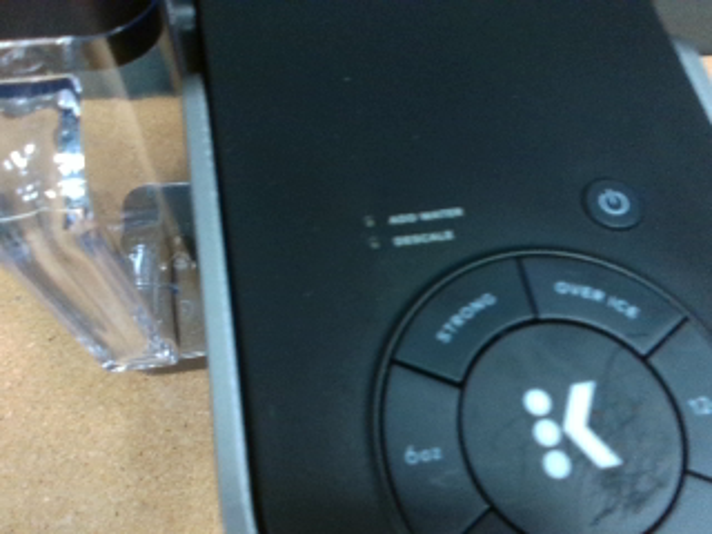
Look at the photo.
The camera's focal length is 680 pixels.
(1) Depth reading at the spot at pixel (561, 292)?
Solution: 0.130 metres.
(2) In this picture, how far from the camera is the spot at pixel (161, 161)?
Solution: 0.229 metres.
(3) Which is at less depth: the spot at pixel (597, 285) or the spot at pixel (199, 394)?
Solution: The spot at pixel (597, 285).
